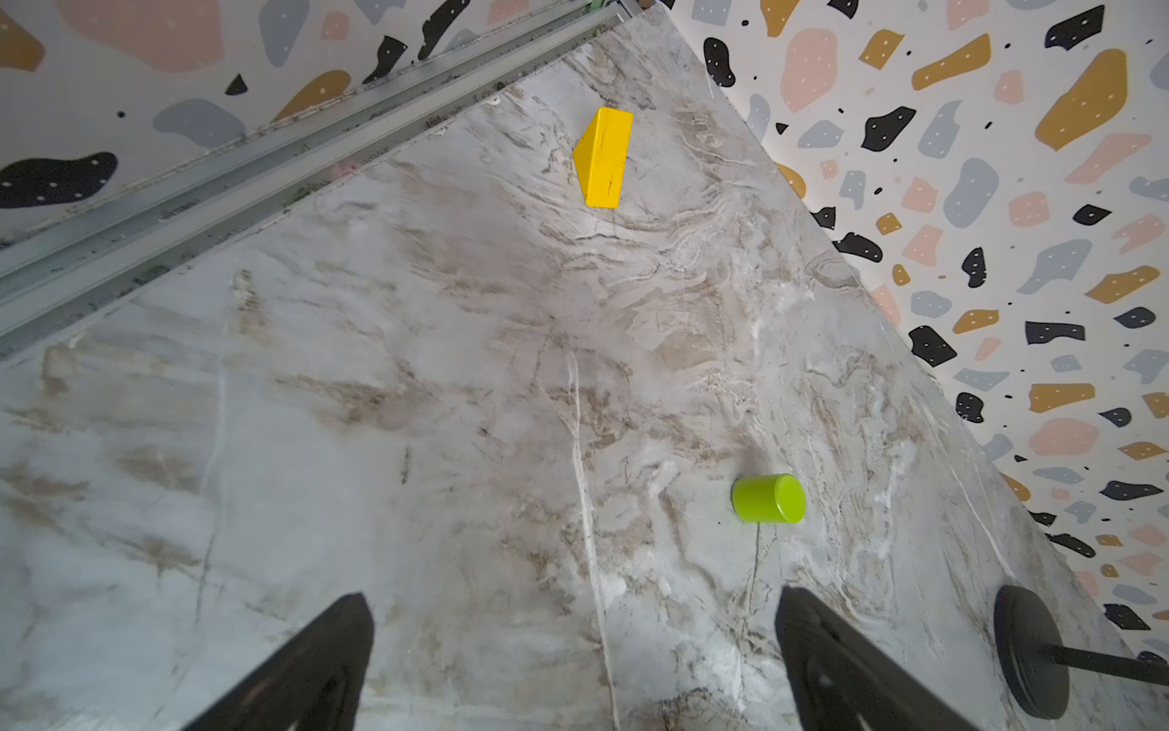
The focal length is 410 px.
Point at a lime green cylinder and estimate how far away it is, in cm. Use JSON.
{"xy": [769, 498], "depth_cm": 27.0}
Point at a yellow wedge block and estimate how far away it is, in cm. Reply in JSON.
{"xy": [604, 159], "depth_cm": 28.8}
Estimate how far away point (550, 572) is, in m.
0.226
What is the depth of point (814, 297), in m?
0.413
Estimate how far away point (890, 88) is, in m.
0.379
